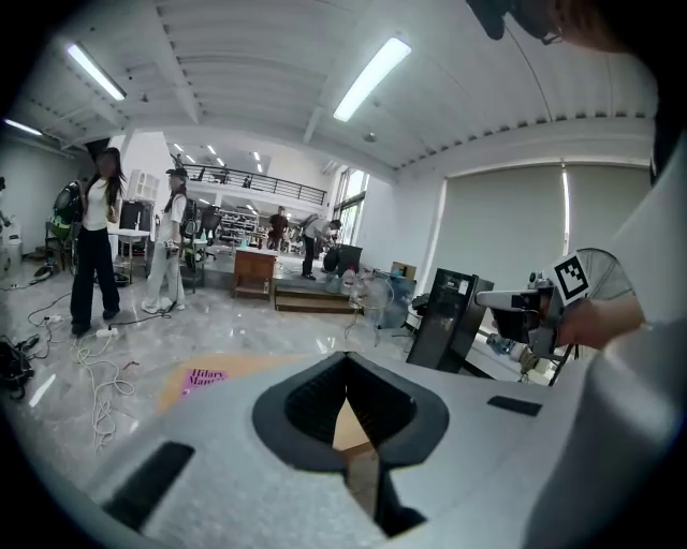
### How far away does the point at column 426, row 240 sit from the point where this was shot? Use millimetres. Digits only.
2368

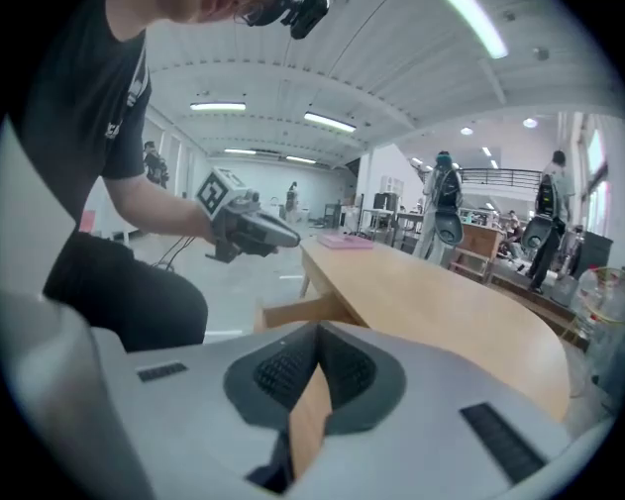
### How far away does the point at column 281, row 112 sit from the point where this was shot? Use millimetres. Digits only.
2760

